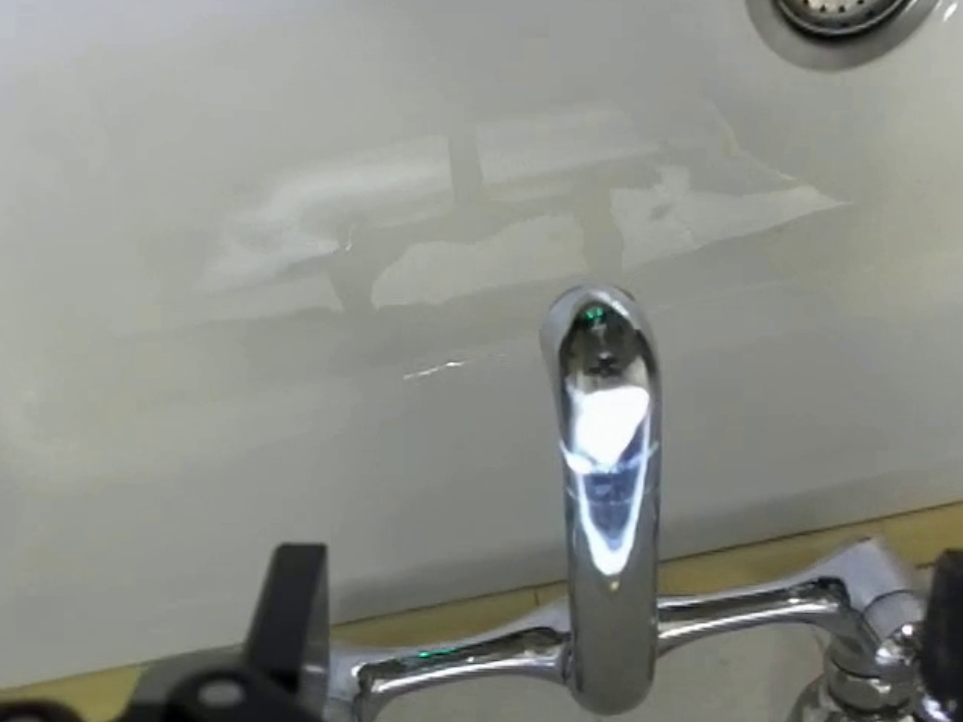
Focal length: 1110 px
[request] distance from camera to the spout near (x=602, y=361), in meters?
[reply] 0.30 meters
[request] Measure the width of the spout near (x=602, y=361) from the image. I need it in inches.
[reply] 1 inch
